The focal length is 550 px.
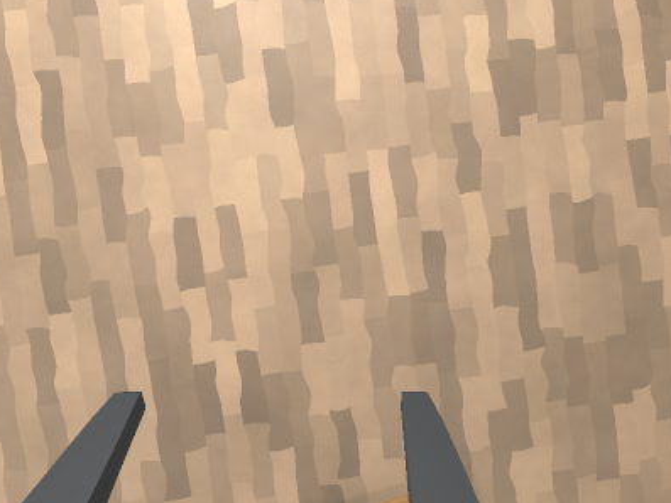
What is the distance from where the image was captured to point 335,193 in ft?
0.971

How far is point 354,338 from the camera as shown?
302 mm

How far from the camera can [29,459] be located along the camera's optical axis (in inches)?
12.04

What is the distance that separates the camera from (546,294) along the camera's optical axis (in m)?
0.302

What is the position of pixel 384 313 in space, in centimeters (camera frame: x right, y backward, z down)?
(2.7, -30.1, 3.3)

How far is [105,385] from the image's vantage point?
30.3 centimetres

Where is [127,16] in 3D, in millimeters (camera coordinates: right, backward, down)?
(-107, -287, -123)

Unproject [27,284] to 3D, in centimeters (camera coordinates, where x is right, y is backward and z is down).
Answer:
(-16.2, -29.8, 1.7)

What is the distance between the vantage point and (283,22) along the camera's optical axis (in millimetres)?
288

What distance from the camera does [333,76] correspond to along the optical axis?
0.291 m

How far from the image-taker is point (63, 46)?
28.8 centimetres

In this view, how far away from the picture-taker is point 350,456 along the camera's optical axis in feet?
1.010

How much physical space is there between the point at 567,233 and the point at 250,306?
6.96 inches
